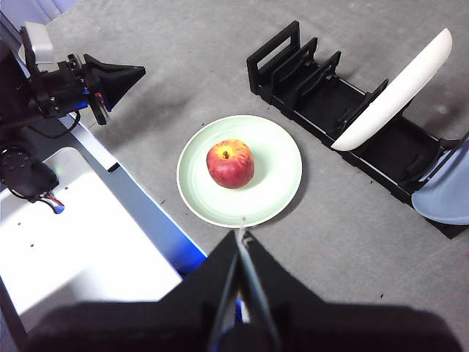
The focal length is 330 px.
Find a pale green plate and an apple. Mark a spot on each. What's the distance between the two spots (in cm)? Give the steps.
Pale green plate: at (256, 202), depth ≈ 51.3 cm
Apple: at (230, 160), depth ≈ 47.5 cm
Difference across the image ≈ 7.4 cm
Depth difference = 51.3 - 47.5 = 3.8 cm
Distance = √(difference across the image² + depth difference²) = √(7.4² + 3.8²) = 8.3 cm
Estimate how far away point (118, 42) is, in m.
0.709
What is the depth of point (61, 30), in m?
0.747
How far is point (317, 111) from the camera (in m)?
0.568
